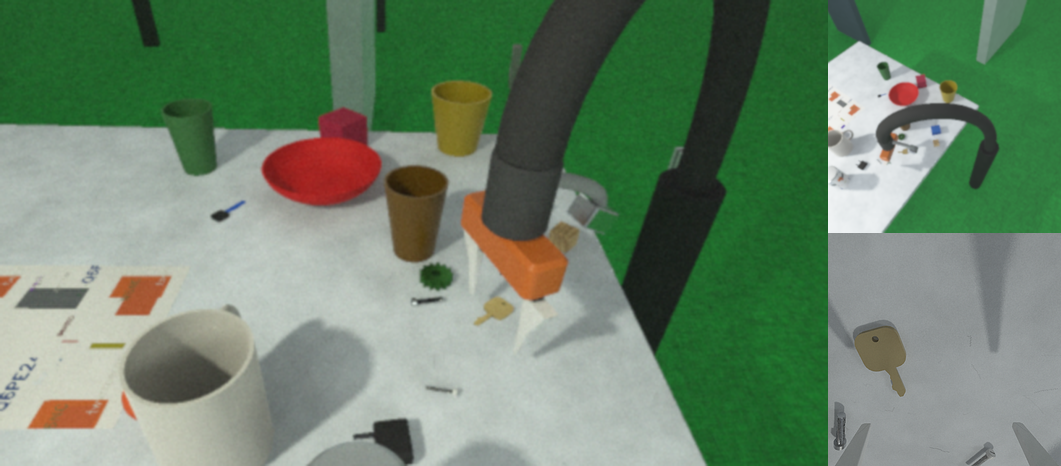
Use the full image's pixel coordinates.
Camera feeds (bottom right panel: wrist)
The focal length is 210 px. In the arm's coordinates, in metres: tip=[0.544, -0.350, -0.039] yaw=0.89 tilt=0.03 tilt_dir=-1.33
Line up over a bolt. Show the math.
Bolt: pixel (987, 455)
Going straight down, the gripper lands at: (939, 390)
Error right in the picture ≈ 0.039 m
Error up in the picture ≈ -0.060 m
Picture right, in the arm's axes = (cos(yaw), sin(yaw)) = (cos(0.89), sin(0.89)) = (0.629, 0.777)
Picture up, in the arm's axes = (-sin(yaw), cos(yaw)) = (-0.777, 0.629)
Move = error right * picture right + error up * picture up = 0.039 * (0.629, 0.777) + (-0.060) * (-0.777, 0.629) = (0.071, -0.007) m
New position = tip + move = (0.544, -0.350) + (0.071, -0.007) = (0.615, -0.357) m
Distance to move = sqrt(0.071^2 + (-0.007)^2) = 0.071 m
Lined up before moving (within 0.02 m)? 0.071 >= 0.02, so no
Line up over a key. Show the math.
Key: pixel (883, 352)
Going straight down, the gripper lands at: (939, 390)
Error right in the picture ≈ -0.036 m
Error up in the picture ≈ 0.031 m
Picture right, in the arm's axes = (cos(yaw), sin(yaw)) = (cos(0.89), sin(0.89)) = (0.629, 0.777)
Picture up, in the arm's axes = (-sin(yaw), cos(yaw)) = (-0.777, 0.629)
Move = error right * picture right + error up * picture up = -0.036 * (0.629, 0.777) + 0.031 * (-0.777, 0.629) = (-0.047, -0.008) m
New position = tip + move = (0.544, -0.350) + (-0.047, -0.008) = (0.497, -0.358) m
Distance to move = sqrt((-0.047)^2 + (-0.008)^2) = 0.048 m
Lined up before moving (within 0.02 m)? 0.048 >= 0.02, so no
